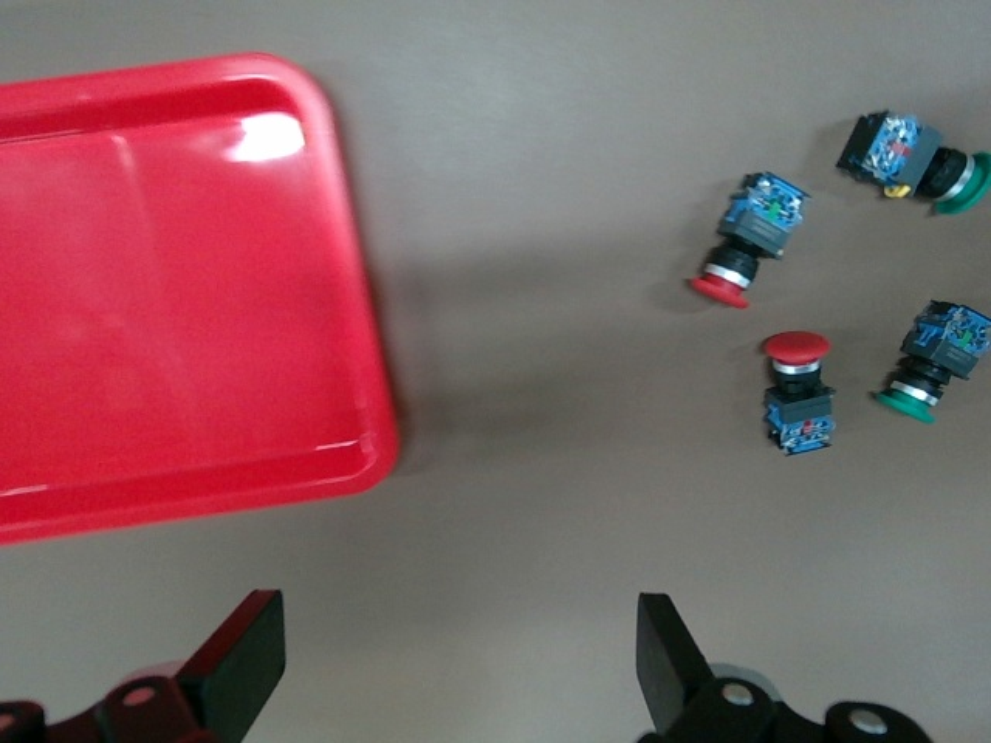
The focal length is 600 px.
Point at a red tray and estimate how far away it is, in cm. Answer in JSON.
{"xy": [191, 359], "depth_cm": 38.9}
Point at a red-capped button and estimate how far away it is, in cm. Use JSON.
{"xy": [796, 347], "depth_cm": 38.9}
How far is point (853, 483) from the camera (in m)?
0.451
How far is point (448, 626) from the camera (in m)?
0.467
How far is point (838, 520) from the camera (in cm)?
45.9
